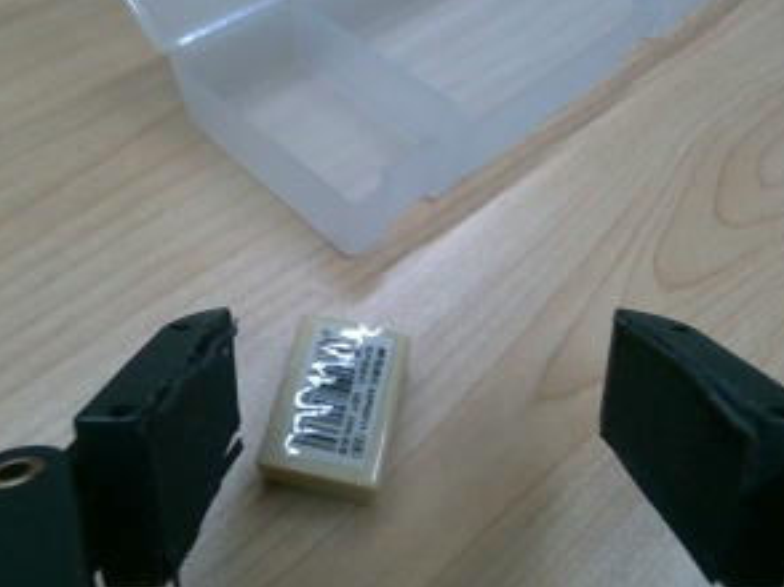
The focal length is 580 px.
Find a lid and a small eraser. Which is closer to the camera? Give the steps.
Lid: pixel (174, 30), depth: about 15.1 cm
Small eraser: pixel (342, 374), depth: about 11.2 cm
Compare the depths: 11.2 < 15.1
Answer: small eraser
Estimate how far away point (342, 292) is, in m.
0.139
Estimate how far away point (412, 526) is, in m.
0.112
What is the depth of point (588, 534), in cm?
11.2
